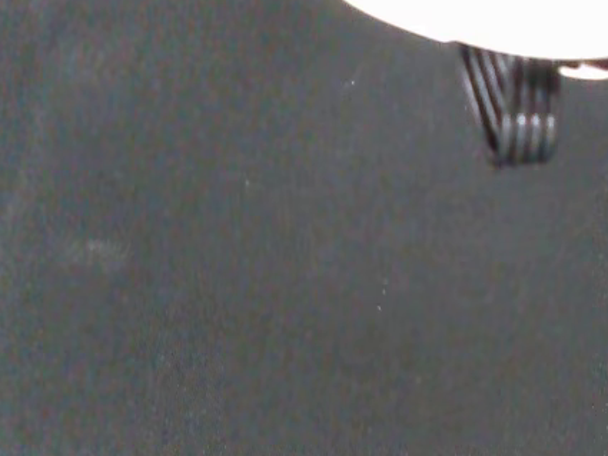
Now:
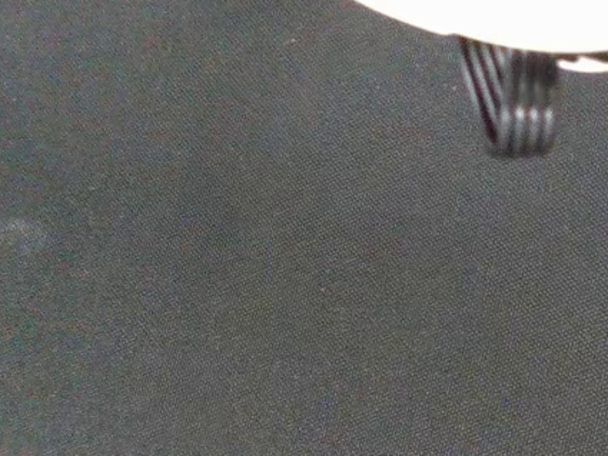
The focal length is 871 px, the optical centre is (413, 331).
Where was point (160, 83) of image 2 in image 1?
[231, 119]
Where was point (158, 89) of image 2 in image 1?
[229, 124]
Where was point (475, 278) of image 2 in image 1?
[518, 298]
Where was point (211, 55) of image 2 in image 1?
[278, 94]
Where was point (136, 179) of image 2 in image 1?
[208, 205]
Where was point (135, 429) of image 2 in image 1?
[206, 433]
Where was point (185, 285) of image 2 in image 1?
[253, 302]
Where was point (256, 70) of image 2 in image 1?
[320, 109]
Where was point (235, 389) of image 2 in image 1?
[298, 397]
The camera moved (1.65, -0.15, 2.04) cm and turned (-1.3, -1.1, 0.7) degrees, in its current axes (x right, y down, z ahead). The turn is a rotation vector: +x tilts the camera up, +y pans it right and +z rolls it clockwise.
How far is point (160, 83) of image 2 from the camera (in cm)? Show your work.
Match in image 1: (231, 119)
Lens distortion: small
Corrected for the turn = (231, 119) rotated by (1.3, 1.1, -0.7) degrees = (245, 101)
Parallax in x = 245 − 160 = 85 px
Pixels from centre = 245 − 413 = -168 px
Depth = (focal length × move right − pixels from centre × move ahead) ÷ parallax = (871 × 1.65 − (-168) × 2.04) ÷ 85 = (1437.15 − (-342.72)) ÷ 85 = 1779.87 ÷ 85 = 20.9 cm
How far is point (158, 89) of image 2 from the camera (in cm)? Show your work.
Match in image 1: (229, 124)
Lens distortion: small
Corrected for the turn = (229, 124) rotated by (1.3, 1.1, -0.7) degrees = (243, 106)
Parallax in x = 243 − 158 = 85 px
Pixels from centre = 243 − 413 = -170 px
Depth = (focal length × move right − pixels from centre × move ahead) ÷ parallax = (871 × 1.65 − (-170) × 2.04) ÷ 85 = (1437.15 − (-346.8)) ÷ 85 = 1783.95 ÷ 85 = 21.0 cm
